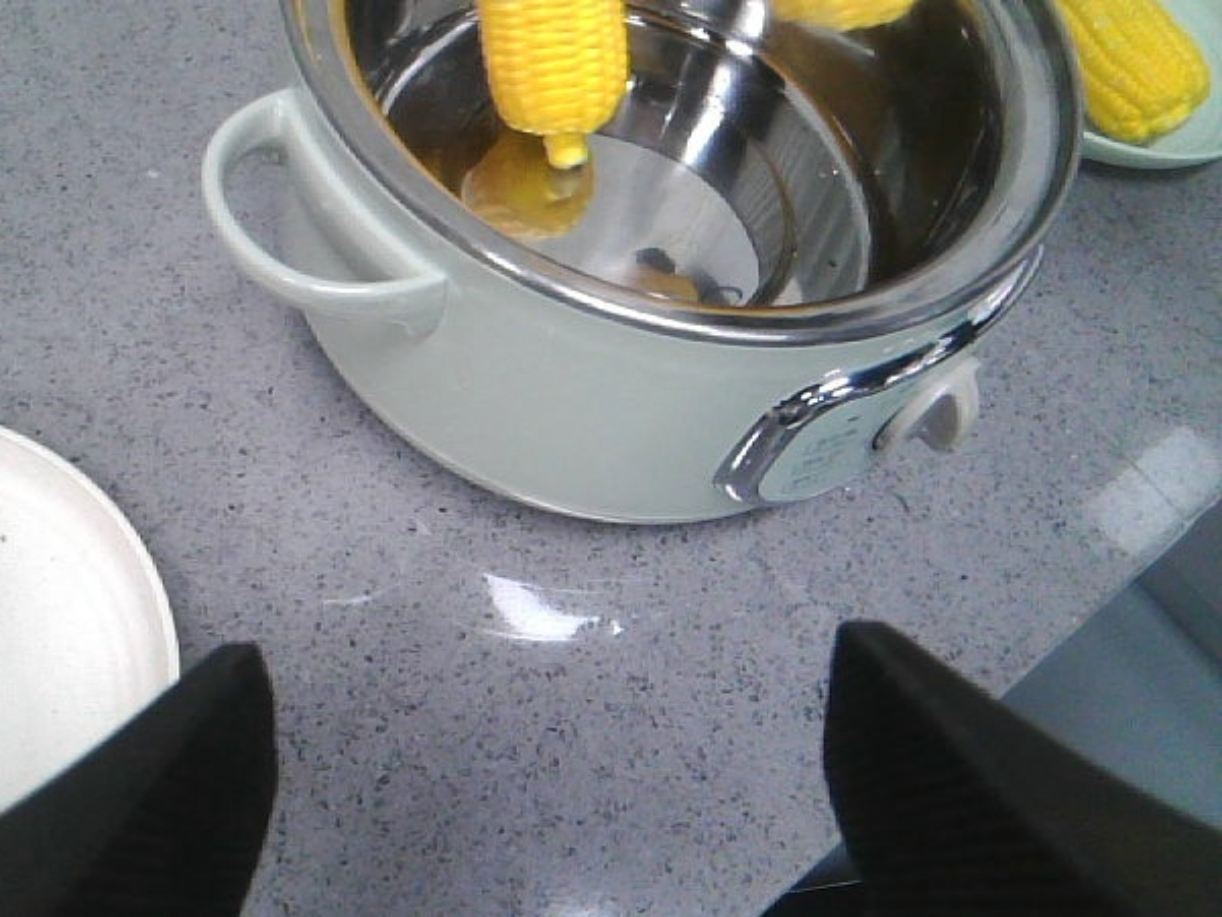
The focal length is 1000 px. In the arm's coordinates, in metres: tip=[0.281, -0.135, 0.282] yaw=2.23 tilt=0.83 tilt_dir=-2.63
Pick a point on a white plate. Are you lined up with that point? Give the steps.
White plate: pixel (23, 590)
Where the gripper would land if it went straight down: (420, 828)
Offset right in the image ~ -0.122 m
Offset up in the image ~ 0.065 m
Image right, in the arm's axes = (cos(yaw), sin(yaw)) = (cos(2.23), sin(2.23)) = (-0.612, 0.790)
Image up, in the arm's axes = (-sin(yaw), cos(yaw)) = (-0.790, -0.612)
Move = offset right * image right + offset up * image up = -0.122 * (-0.612, 0.790) + 0.065 * (-0.790, -0.612) = (0.023, -0.136) m
Goal = tip + move = (0.281, -0.135) + (0.023, -0.136) = (0.304, -0.271) m
Length of the move = sqrt(0.023**2 + (-0.136)**2) = 0.138 m
Lined up (within 0.02 m)? 0.138 >= 0.02, so no
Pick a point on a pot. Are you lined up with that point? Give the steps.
Pot: pixel (531, 407)
Where the gripper would land if it went straight down: (420, 828)
Offset right in the image ~ 0.020 m
Offset up in the image ~ 0.102 m
Image right, in the arm's axes = (cos(yaw), sin(yaw)) = (cos(2.23), sin(2.23)) = (-0.612, 0.790)
Image up, in the arm's axes = (-sin(yaw), cos(yaw)) = (-0.790, -0.612)
Move = offset right * image right + offset up * image up = 0.020 * (-0.612, 0.790) + 0.102 * (-0.790, -0.612) = (-0.093, -0.047) m
Goal = tip + move = (0.281, -0.135) + (-0.093, -0.047) = (0.188, -0.182) m
Length of the move = sqrt((-0.093)**2 + (-0.047)**2) = 0.104 m
Lined up (within 0.02 m)? 0.104 >= 0.02, so no
